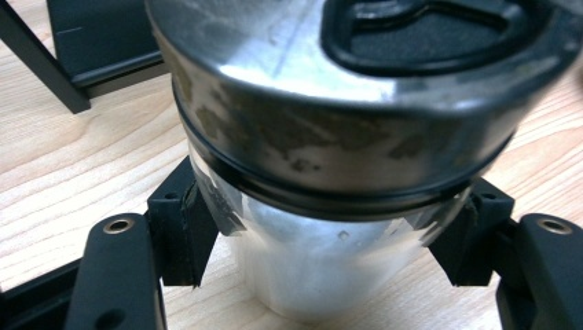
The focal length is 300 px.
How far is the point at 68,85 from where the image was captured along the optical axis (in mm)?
188

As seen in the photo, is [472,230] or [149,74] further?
[149,74]

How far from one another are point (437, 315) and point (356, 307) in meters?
0.046

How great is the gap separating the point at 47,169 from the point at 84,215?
0.144ft

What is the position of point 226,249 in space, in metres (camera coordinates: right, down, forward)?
(-0.033, 0.042, 0.149)

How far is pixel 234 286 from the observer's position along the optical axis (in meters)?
0.142

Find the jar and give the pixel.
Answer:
[344,150]

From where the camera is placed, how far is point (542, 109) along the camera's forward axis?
200 millimetres

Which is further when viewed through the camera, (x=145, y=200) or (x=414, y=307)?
(x=145, y=200)

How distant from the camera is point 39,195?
168 mm

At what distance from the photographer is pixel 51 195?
16.8cm

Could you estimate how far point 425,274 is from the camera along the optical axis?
0.145 meters

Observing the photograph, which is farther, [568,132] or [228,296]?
[568,132]

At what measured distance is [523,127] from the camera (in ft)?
0.630

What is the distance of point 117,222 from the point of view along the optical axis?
7.0 cm

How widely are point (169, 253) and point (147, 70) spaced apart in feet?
0.595

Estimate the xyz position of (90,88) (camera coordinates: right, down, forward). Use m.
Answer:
(-0.139, -0.053, 0.204)

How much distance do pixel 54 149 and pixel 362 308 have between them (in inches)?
7.91
